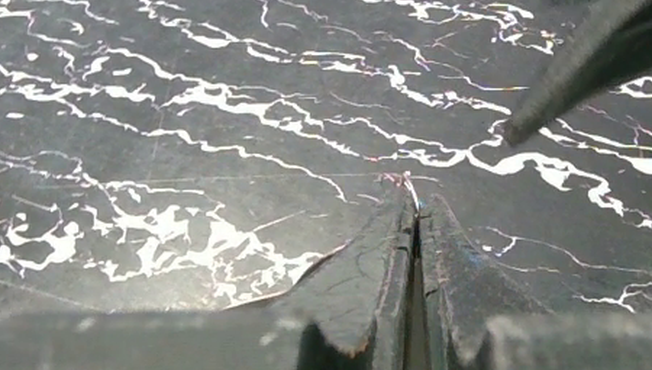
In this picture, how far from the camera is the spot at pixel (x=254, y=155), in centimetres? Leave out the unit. 39.4
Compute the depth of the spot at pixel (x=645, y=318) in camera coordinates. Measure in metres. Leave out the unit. 0.032
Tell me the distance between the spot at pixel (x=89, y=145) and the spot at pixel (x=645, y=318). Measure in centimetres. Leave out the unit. 41.1
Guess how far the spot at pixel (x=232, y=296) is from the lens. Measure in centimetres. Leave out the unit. 33.5
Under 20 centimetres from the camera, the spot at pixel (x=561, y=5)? no
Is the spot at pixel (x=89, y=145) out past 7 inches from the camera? yes
